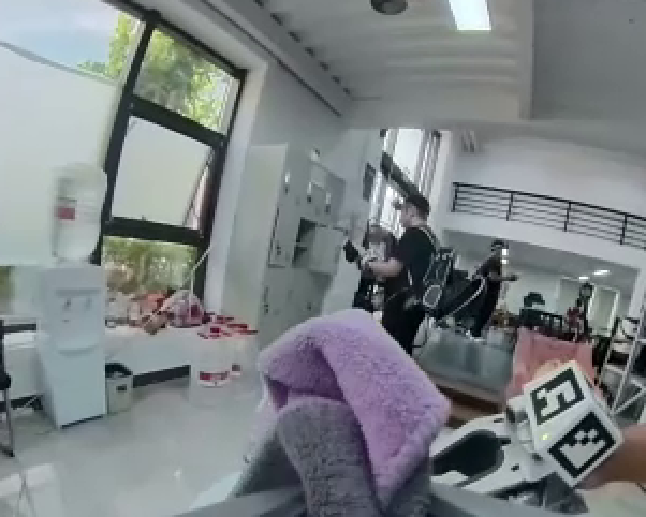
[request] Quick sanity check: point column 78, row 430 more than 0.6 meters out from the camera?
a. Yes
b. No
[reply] a
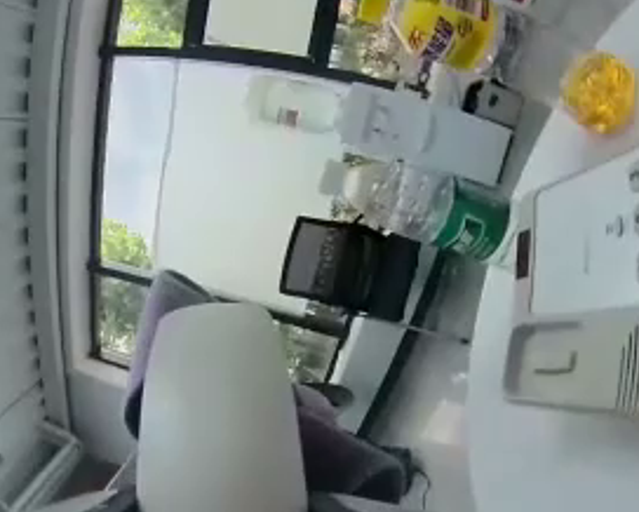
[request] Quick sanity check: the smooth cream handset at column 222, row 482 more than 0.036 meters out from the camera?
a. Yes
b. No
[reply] a
